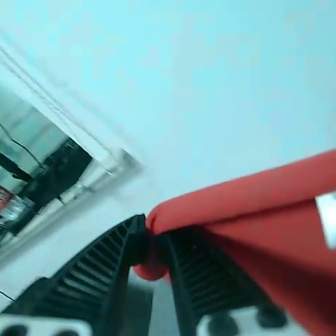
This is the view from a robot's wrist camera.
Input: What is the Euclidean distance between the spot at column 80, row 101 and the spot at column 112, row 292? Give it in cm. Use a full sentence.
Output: From the spot at column 80, row 101 to the spot at column 112, row 292 it is 54.8 cm.
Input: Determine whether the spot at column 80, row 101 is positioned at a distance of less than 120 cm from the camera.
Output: yep
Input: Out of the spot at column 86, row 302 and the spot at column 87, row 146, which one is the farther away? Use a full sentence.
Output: Measured from the camera, the farther of the spot at column 86, row 302 and the spot at column 87, row 146 is the spot at column 87, row 146.
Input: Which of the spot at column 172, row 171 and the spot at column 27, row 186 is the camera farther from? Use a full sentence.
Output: In this photo, of the spot at column 172, row 171 and the spot at column 27, row 186, the more distant one is the spot at column 27, row 186.
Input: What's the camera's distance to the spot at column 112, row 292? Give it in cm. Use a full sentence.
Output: The camera is separated from the spot at column 112, row 292 by 9.0 cm.
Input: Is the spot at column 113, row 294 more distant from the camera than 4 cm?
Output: yep
